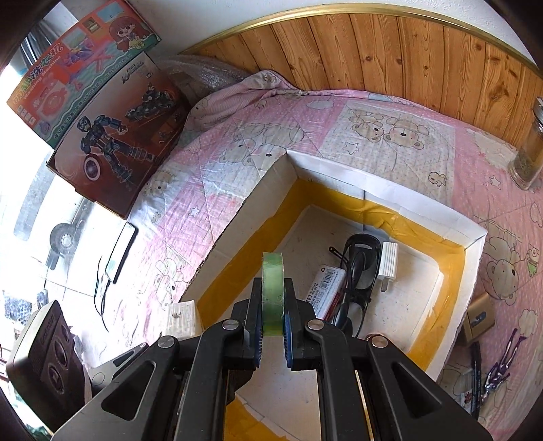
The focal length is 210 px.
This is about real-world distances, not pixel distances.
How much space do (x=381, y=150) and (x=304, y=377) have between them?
37.1cm

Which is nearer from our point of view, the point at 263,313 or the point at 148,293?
the point at 263,313

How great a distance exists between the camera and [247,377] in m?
0.117

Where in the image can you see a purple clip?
(502, 363)

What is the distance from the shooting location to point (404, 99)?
32.5 cm

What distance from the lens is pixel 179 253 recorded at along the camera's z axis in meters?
0.380

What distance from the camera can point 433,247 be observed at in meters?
0.180

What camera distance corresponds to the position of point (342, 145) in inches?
13.49

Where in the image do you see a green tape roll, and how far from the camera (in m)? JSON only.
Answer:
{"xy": [272, 288], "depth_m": 0.095}

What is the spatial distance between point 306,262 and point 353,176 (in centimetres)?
14.1

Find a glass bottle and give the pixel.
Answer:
(529, 149)

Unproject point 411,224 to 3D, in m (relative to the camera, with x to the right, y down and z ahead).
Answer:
(0.143, -0.006, 0.179)

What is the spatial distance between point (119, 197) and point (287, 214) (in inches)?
20.95

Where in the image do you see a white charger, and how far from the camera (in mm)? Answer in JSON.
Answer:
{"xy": [389, 263], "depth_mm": 212}

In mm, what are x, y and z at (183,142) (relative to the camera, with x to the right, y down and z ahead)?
(-266, -263, 548)

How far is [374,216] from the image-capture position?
0.220 meters

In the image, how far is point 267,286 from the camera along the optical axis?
9.6 centimetres

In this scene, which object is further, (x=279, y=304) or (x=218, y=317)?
(x=218, y=317)

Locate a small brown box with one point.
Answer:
(479,317)

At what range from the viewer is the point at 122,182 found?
1.623ft

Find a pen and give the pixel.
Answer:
(475, 373)

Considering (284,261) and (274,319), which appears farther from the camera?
(284,261)

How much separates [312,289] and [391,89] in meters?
0.447
